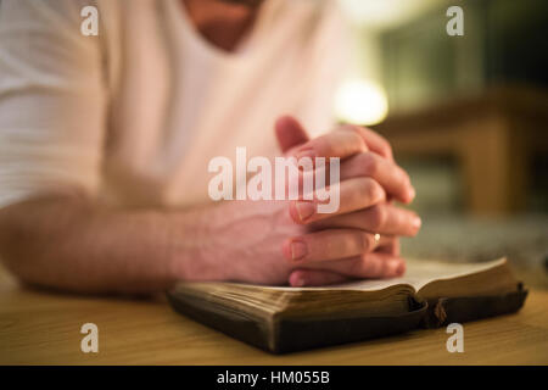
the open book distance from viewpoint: 15.1 in
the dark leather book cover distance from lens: 14.9 in
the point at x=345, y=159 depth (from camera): 18.8 in
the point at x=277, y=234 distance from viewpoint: 19.0 in
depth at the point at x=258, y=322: 14.7 in
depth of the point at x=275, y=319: 14.3 in
